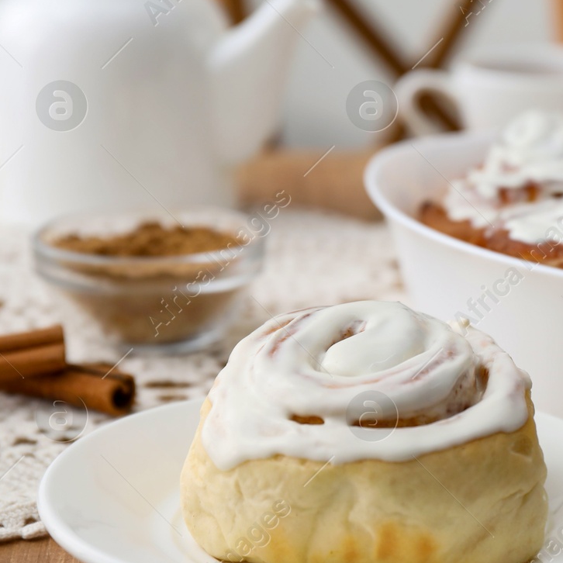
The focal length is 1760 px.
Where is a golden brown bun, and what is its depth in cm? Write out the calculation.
Location: (375, 509)
Opposite edges: (184, 512), (546, 505)
Apparent size = √((546 − 184)² + (512 − 505)²) = 362 px
True size ≈ 8.9 cm
Depth = focal length × true size ÷ apparent size = 1760 × 8.9 ÷ 362 = 43.3 cm
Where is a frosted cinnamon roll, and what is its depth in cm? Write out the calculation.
Location: (367, 449)
Opposite edges: (191, 443), (541, 456)
Apparent size = √((541 − 191)² + (456 − 443)²) = 350 px
True size ≈ 8.6 cm
Depth = focal length × true size ÷ apparent size = 1760 × 8.6 ÷ 350 = 43.2 cm
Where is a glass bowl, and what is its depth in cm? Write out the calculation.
Location: (154, 280)
Opposite edges: (35, 267), (251, 280)
Apparent size = √((251 − 35)² + (280 − 267)²) = 216 px
True size ≈ 7.4 cm
Depth = focal length × true size ÷ apparent size = 1760 × 7.4 ÷ 216 = 60.3 cm
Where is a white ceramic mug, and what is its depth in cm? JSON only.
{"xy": [533, 84], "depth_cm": 77.3}
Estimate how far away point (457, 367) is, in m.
0.440
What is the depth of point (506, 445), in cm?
43.6
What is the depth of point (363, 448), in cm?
42.4
